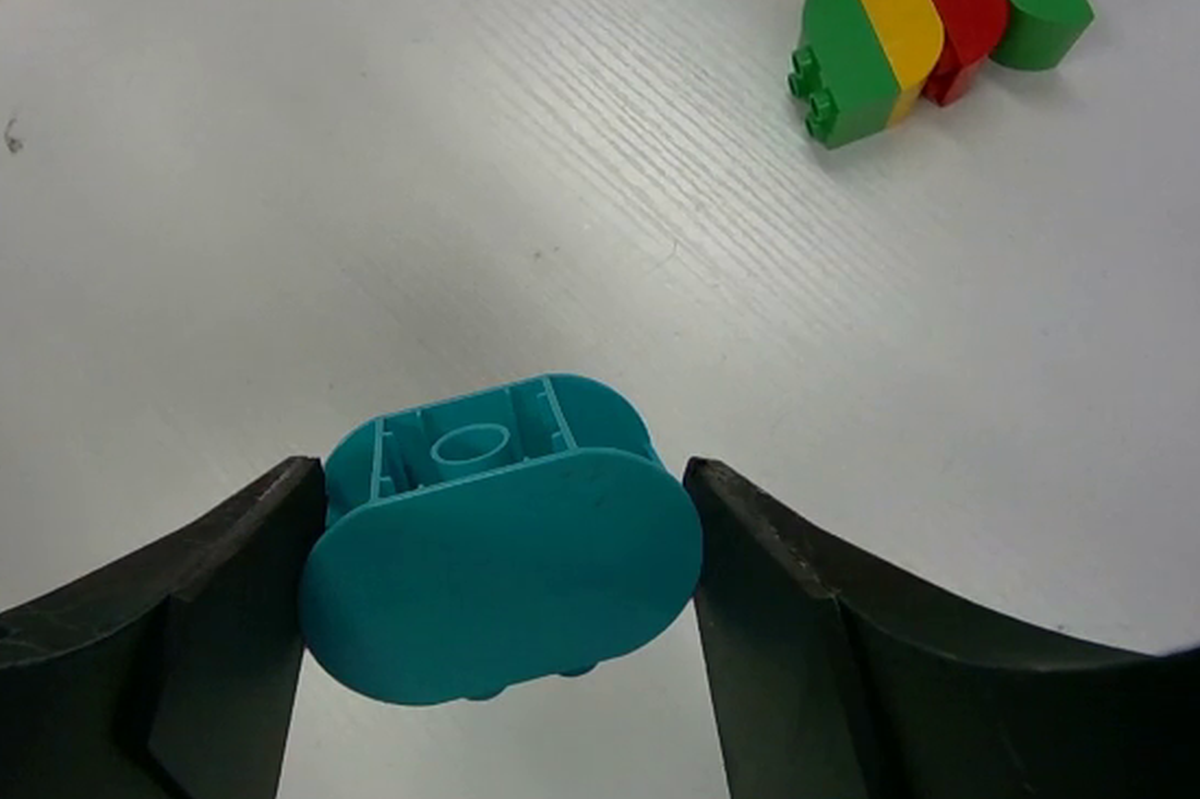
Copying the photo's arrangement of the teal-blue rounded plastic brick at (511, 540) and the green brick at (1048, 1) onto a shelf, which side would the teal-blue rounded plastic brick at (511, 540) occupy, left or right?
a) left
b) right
a
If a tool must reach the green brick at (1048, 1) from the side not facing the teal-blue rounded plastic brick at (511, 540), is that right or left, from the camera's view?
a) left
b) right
b
